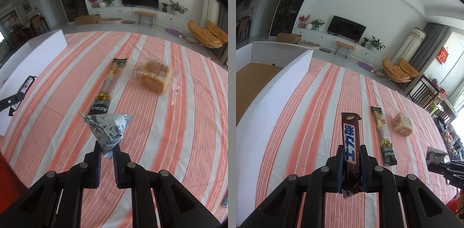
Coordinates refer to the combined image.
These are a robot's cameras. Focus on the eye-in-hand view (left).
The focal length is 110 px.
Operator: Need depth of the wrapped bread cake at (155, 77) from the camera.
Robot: 22.1cm
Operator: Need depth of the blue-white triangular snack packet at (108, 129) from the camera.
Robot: 9.8cm
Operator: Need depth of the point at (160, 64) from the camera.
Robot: 23.3cm
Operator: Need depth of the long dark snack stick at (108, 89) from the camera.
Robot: 26.6cm
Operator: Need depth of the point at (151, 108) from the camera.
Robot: 23.3cm
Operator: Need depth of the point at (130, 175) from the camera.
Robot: 7.1cm
